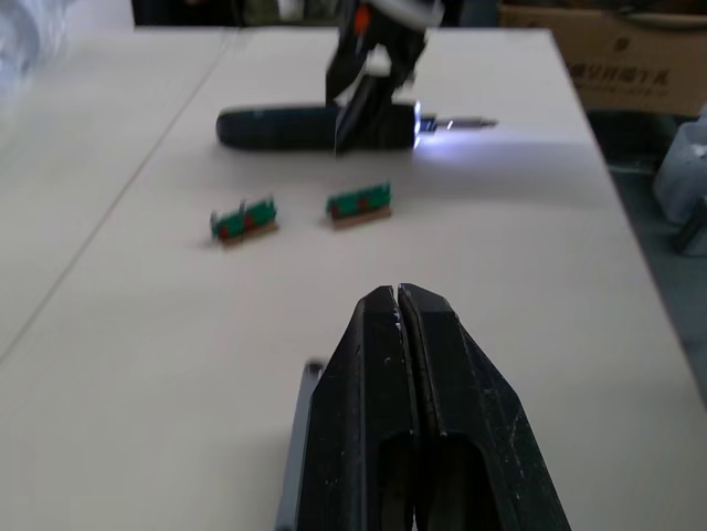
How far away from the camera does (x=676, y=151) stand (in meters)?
1.049

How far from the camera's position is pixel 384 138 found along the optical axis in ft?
1.195

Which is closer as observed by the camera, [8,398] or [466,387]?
[466,387]

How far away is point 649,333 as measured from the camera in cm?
24.9

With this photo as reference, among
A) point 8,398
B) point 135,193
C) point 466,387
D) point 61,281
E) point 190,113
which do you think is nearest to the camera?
point 466,387

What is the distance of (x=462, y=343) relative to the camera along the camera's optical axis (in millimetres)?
70

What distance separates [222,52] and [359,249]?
41.9 cm

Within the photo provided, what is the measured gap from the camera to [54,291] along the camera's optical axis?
29.5 cm

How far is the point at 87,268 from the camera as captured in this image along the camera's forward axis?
0.309 metres

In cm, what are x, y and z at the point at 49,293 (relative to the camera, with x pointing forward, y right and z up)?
(29.4, -21.0, -2.0)

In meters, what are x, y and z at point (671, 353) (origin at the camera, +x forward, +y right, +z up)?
(0.239, 0.177, -0.049)

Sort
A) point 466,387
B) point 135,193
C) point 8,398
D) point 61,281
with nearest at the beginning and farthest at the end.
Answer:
point 466,387, point 8,398, point 61,281, point 135,193

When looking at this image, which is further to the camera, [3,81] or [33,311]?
[3,81]

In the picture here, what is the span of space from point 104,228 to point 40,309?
0.079 m

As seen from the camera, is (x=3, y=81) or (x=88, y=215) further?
(x=3, y=81)

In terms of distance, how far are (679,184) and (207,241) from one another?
114.7cm

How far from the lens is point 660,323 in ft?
0.830

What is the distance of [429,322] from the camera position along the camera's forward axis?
0.244 feet

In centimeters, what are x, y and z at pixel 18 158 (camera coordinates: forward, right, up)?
(40.9, -32.3, 10.2)

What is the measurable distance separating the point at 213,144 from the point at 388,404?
39.7cm

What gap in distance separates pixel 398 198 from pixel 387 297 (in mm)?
262

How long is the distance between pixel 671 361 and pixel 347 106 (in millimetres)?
274

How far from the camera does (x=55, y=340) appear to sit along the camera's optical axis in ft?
0.879
